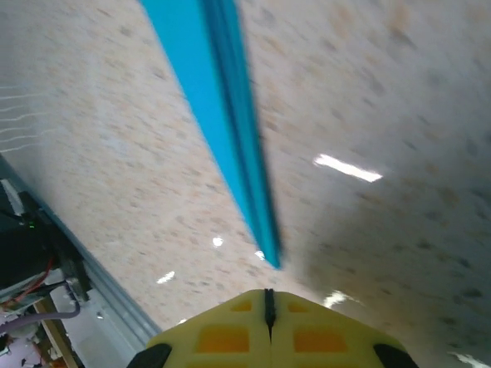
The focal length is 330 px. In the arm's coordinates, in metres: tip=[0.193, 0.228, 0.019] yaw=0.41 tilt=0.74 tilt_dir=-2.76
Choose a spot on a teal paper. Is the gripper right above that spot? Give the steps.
Teal paper: at (194, 18)
Where the gripper would land: (299, 285)
Error right in the image ≈ -0.035 m
Error up in the image ≈ 0.076 m
Image right, in the arm's axes = (cos(yaw), sin(yaw)) = (cos(0.41), sin(0.41)) = (0.917, 0.399)
Image up, in the arm's axes = (-sin(yaw), cos(yaw)) = (-0.399, 0.917)
Move = error right × image right + error up × image up = -0.035 × (0.917, 0.399) + 0.076 × (-0.399, 0.917) = (-0.062, 0.056) m
Goal = tip + move = (0.193, 0.228) + (-0.062, 0.056) = (0.131, 0.284) m
Length of the move = √((-0.062)² + 0.056²) = 0.084 m
Lined up (within 0.02 m)? 0.084 ≥ 0.02, so no
